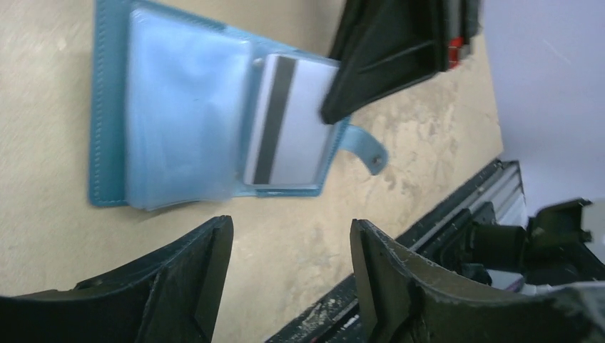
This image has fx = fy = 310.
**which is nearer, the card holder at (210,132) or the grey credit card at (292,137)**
The card holder

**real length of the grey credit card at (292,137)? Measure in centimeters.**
9.1 cm

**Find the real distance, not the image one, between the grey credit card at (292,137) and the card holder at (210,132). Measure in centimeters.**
5.8 cm

